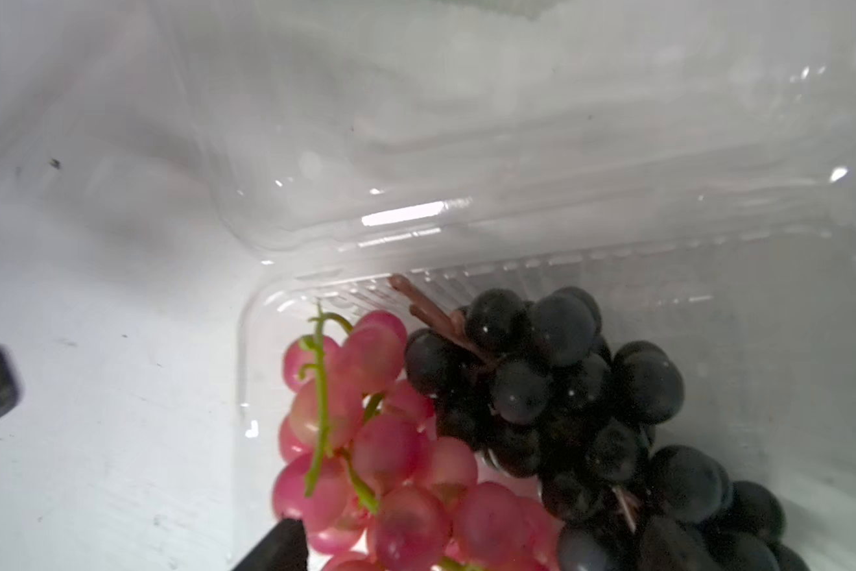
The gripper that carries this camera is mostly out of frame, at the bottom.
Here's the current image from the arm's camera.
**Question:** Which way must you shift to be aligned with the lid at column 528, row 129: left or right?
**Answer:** Right.

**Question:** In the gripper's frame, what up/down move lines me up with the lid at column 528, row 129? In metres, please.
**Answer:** It's 0.064 m up in the gripper's frame.

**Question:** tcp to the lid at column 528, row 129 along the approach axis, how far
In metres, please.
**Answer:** 0.120 m in the pointing direction.

